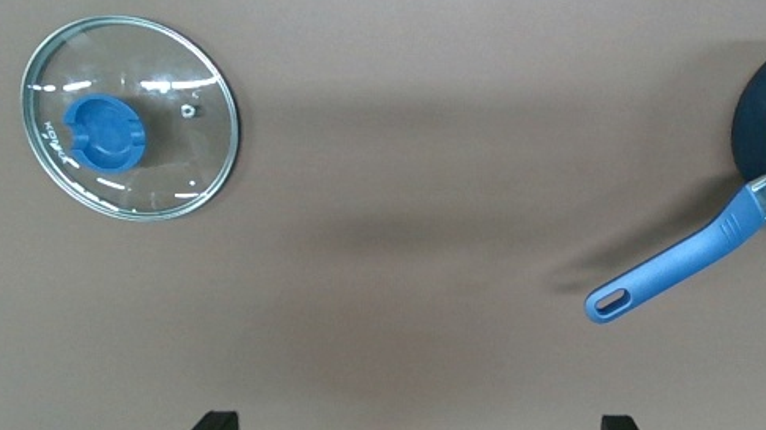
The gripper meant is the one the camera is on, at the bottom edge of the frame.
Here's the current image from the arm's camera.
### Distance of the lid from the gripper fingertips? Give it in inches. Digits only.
15.4

